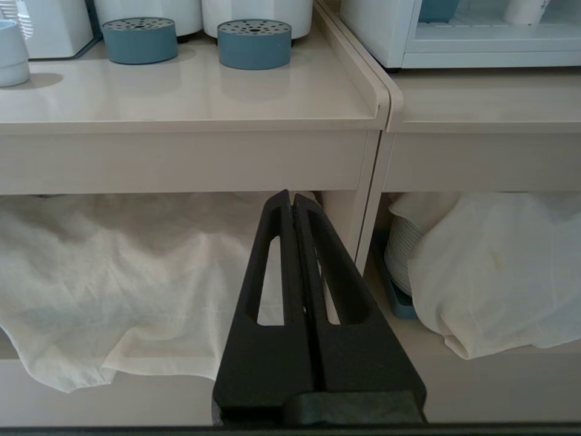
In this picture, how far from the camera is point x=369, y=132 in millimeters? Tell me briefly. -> Close to 487 mm.
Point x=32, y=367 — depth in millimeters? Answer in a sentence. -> The depth is 714 mm.
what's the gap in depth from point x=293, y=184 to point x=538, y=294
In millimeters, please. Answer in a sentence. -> It's 268 mm farther away.
